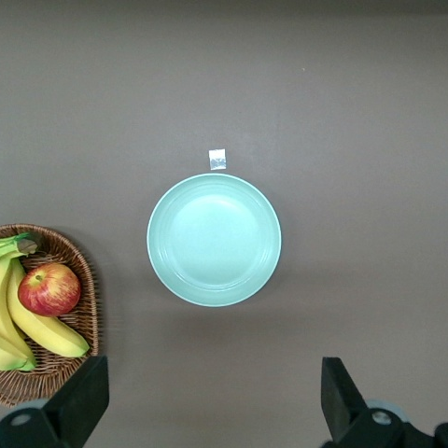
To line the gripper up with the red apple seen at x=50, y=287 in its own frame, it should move 0.238 meters left and 0.043 meters down.
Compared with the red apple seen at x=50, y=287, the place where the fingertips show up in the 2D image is lower.
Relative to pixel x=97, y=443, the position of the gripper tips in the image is higher.
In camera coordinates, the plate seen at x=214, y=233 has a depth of 0.547 meters.
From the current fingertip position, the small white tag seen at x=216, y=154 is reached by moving 0.024 meters left, 0.138 meters up and 0.386 meters forward.
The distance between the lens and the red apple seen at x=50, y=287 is 0.474 meters.
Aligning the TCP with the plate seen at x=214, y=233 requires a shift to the left.
